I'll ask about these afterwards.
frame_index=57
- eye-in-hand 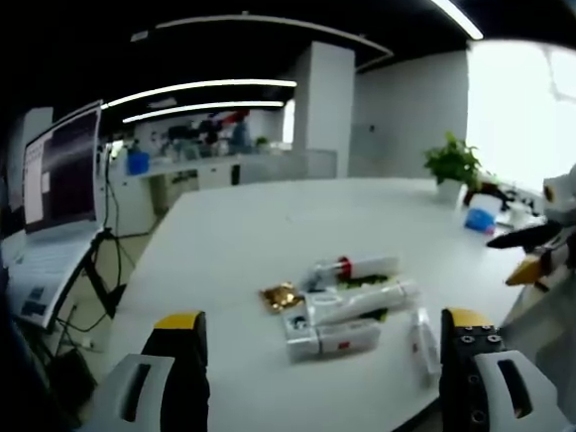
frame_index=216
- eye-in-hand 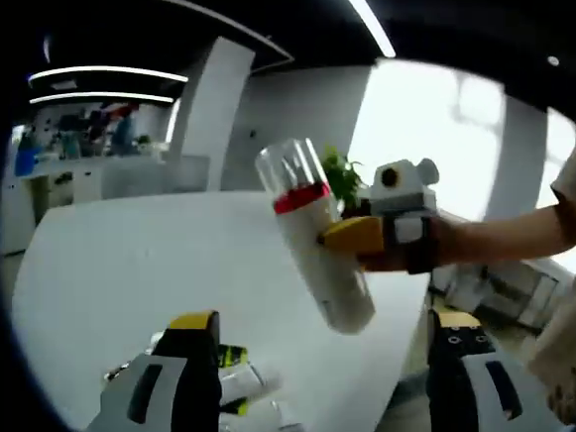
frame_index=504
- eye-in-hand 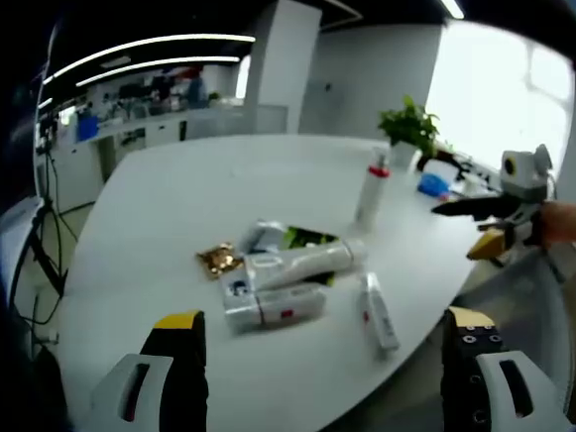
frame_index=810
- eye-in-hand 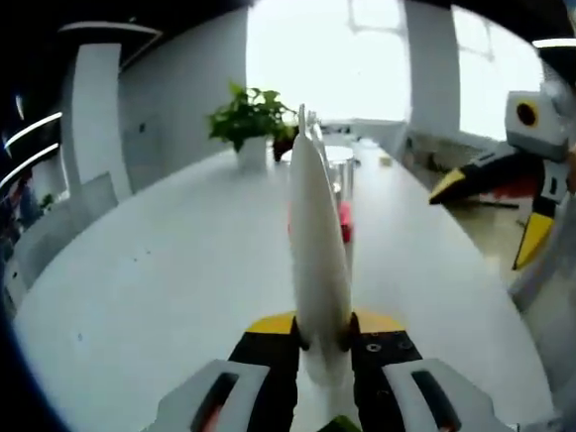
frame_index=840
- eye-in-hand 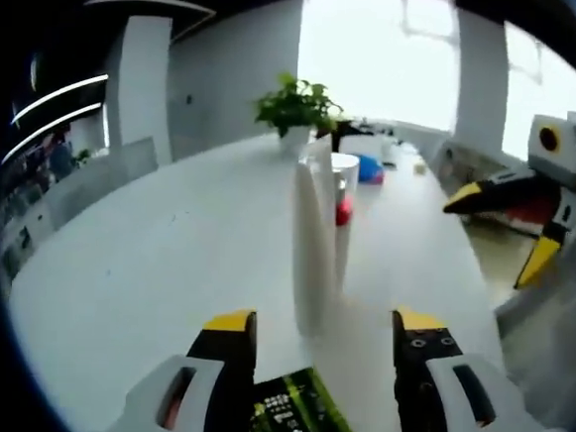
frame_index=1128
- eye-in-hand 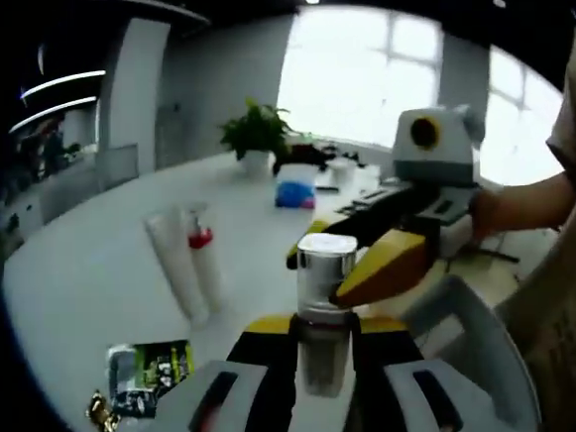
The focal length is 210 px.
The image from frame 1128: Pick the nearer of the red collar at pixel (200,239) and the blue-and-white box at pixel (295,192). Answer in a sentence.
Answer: Of the red collar at pixel (200,239) and the blue-and-white box at pixel (295,192), nearest the camera position is the red collar.
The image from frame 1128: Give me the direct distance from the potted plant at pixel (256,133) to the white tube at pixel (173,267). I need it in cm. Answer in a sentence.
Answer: The straight-line distance between the potted plant at pixel (256,133) and the white tube at pixel (173,267) is 78.8 cm.
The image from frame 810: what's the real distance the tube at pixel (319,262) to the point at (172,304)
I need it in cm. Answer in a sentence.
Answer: The straight-line distance between the tube at pixel (319,262) and the point at (172,304) is 25.3 cm.
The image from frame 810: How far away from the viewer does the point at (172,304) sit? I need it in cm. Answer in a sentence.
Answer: The point at (172,304) is at a depth of 23.6 cm.
